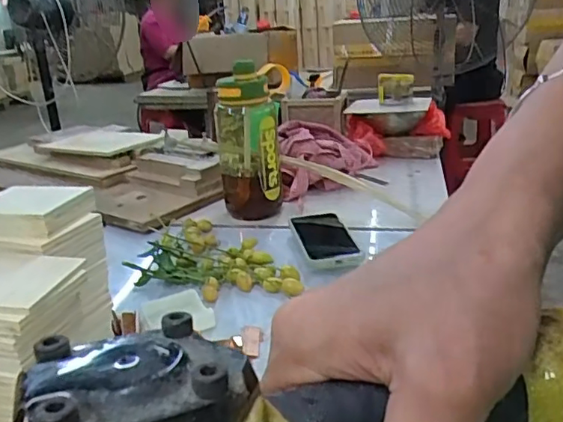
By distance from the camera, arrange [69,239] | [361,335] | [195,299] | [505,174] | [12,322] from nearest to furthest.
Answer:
[361,335], [505,174], [12,322], [69,239], [195,299]

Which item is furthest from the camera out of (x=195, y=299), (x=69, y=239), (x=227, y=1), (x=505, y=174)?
(x=227, y=1)

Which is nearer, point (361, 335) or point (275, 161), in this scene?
point (361, 335)

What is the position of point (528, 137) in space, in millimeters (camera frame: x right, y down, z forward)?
(88, -26, 203)

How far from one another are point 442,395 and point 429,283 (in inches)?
1.26

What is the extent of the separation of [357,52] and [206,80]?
56.4 cm

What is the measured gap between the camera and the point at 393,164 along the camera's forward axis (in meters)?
1.210

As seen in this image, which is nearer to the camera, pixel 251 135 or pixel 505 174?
pixel 505 174

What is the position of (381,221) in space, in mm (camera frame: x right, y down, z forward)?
(160, 17, 915)

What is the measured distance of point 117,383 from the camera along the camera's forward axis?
12.4 centimetres

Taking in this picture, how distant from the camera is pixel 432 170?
1.174m

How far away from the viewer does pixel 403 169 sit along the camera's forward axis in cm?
118.2

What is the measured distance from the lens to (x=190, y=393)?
12.5 centimetres

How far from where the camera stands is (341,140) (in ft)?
3.777

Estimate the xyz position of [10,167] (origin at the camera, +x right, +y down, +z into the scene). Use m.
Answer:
(-0.601, -0.096, 1.272)

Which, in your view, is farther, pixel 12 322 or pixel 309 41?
pixel 309 41

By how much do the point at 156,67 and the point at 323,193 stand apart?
6.114 feet

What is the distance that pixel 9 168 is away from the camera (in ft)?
4.167

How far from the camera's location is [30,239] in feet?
1.513

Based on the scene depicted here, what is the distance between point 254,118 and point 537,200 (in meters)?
0.756

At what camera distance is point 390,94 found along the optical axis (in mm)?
1246

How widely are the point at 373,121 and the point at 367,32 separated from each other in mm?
921

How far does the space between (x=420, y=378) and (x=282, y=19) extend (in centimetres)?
264.4
